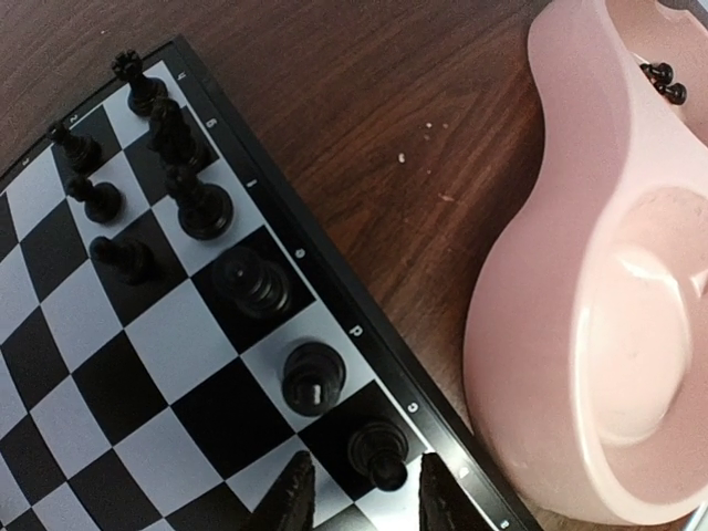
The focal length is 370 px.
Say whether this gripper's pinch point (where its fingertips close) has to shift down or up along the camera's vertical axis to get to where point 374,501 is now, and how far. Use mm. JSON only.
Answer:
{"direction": "down", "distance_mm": 24}

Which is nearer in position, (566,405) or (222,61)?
(566,405)

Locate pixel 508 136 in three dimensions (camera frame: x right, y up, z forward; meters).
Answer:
(0.067, 0.065, 0.156)

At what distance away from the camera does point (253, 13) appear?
15.5cm

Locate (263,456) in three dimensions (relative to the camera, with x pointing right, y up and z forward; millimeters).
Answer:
(-33, -59, 110)

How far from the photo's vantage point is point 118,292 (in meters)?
0.114

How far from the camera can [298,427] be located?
113mm

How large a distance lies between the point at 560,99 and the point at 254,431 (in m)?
0.190

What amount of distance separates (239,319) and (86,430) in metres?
0.077

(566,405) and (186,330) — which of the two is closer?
(566,405)

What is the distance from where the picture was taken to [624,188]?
10.2cm

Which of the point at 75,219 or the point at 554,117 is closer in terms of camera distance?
the point at 75,219

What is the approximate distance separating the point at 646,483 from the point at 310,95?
0.696ft

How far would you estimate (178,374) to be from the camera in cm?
11.2

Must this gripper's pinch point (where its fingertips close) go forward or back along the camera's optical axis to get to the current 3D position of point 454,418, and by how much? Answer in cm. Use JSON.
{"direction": "forward", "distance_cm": 2.7}

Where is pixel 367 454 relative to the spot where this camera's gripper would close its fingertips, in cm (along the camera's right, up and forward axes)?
(0.0, -0.2, 1.3)

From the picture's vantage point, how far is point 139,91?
0.378 ft

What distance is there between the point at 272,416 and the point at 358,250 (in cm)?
6.8

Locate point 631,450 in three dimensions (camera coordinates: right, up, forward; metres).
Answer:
(0.120, -0.078, 0.125)

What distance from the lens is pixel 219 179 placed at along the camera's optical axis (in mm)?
123

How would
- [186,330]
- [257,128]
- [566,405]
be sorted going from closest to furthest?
[566,405]
[186,330]
[257,128]

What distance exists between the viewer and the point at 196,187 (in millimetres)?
96

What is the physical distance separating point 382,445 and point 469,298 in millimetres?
67

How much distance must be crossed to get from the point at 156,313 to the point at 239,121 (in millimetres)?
77

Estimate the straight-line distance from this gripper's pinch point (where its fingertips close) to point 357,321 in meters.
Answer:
0.047

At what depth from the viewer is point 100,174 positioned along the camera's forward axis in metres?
0.119

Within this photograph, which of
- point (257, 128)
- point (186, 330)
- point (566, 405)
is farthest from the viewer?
point (257, 128)
